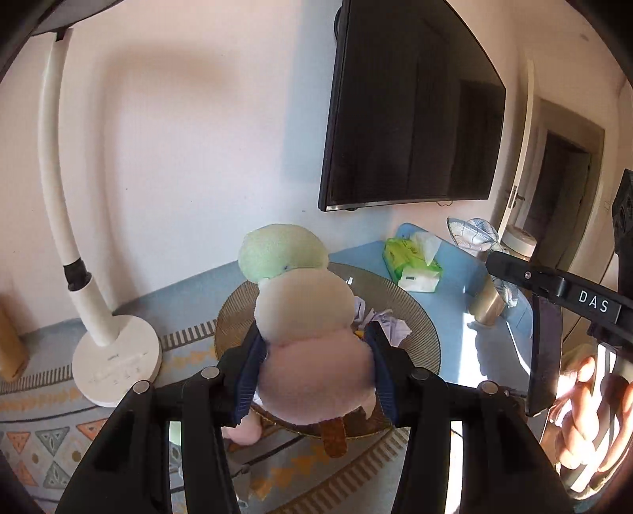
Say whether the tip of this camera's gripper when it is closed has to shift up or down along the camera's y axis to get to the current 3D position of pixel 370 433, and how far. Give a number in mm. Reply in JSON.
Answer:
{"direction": "down", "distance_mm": 107}

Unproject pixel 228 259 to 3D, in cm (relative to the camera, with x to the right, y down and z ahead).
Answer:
(-14.8, -0.7, 40.3)

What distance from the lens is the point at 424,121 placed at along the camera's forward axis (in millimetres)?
374

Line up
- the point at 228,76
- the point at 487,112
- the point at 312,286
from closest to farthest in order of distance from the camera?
the point at 312,286 → the point at 228,76 → the point at 487,112

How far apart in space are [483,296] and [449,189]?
32.2 centimetres

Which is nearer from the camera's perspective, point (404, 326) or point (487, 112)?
point (404, 326)

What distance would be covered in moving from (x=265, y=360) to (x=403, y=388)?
56mm

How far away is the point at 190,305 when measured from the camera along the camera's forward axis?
1.174 ft

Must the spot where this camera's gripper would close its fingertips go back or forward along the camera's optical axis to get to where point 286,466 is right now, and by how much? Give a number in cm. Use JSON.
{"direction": "forward", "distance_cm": 5.1}

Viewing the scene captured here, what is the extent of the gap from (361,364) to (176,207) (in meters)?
0.327

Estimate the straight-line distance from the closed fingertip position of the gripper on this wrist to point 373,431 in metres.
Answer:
0.125

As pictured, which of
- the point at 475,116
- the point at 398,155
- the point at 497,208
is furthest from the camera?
the point at 497,208

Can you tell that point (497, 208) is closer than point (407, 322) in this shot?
No

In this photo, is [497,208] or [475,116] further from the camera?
[497,208]

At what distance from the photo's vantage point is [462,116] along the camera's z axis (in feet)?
1.487

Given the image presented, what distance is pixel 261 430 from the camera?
202mm

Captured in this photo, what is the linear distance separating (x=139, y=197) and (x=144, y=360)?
0.712 feet

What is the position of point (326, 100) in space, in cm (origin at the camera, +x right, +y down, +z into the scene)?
(2.1, -28.3, 35.2)

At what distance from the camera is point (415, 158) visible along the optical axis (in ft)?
1.334

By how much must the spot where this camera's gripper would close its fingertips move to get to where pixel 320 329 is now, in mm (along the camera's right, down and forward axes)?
(3, -7, -29)

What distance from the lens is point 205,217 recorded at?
1.119ft

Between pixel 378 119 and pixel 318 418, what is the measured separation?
373 mm

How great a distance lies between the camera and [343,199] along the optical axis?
13.80 inches

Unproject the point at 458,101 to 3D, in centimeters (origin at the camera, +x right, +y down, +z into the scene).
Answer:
(35.5, -39.9, 41.7)

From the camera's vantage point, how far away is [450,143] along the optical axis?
46.8 centimetres

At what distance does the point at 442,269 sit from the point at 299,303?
433mm

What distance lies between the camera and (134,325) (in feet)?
0.911
